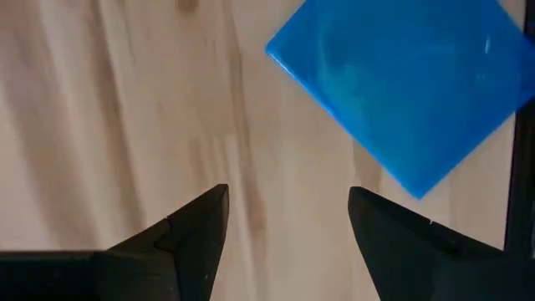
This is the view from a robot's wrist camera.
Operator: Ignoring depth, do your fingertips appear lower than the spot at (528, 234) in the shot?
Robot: no
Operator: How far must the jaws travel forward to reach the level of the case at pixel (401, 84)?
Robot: 13.2 cm
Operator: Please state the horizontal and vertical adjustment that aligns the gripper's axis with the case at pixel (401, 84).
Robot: right: 9.8 cm, up: 3.3 cm
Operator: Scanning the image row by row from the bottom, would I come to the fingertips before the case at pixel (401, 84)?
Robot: yes
